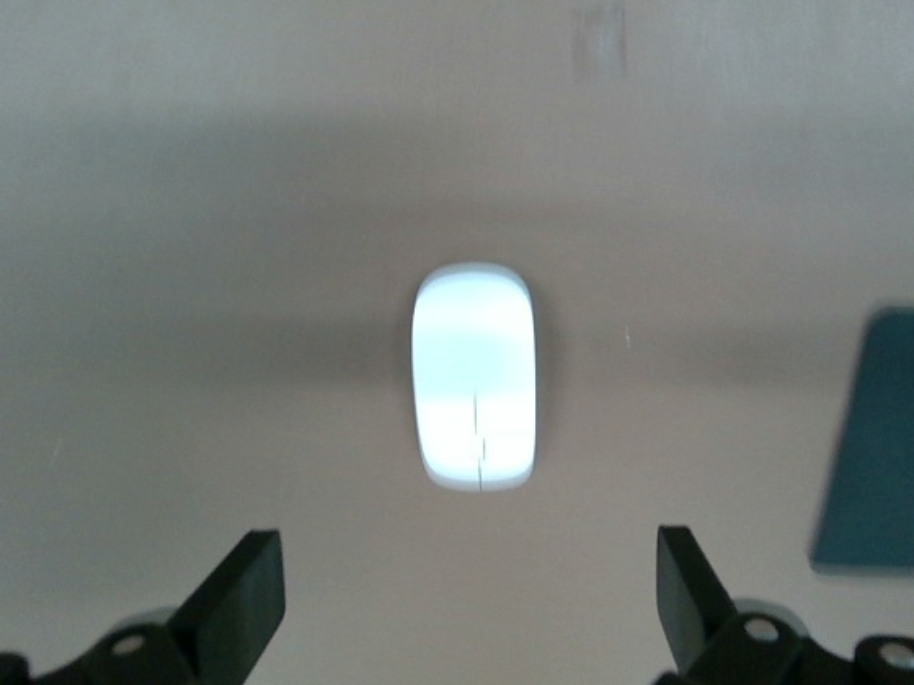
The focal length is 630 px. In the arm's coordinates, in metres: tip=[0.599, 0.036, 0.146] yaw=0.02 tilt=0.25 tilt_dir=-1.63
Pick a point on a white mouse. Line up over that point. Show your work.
White mouse: pixel (472, 310)
Going straight down, the gripper lands at: (496, 326)
Gap right in the picture ≈ -0.011 m
Gap up in the picture ≈ 0.008 m
Picture right, in the arm's axes = (cos(yaw), sin(yaw)) = (cos(0.02), sin(0.02)) = (1.000, 0.020)
Picture up, in the arm's axes = (-sin(yaw), cos(yaw)) = (-0.020, 1.000)
Move = gap right × picture right + gap up × picture up = -0.011 × (1.000, 0.020) + 0.008 × (-0.020, 1.000) = (-0.011, 0.008) m
New position = tip + move = (0.599, 0.036) + (-0.011, 0.008) = (0.588, 0.044) m
Distance to move = √((-0.011)² + 0.008²) = 0.014 m
Lined up before the move (within 0.02 m)? 0.014 < 0.02, so yes
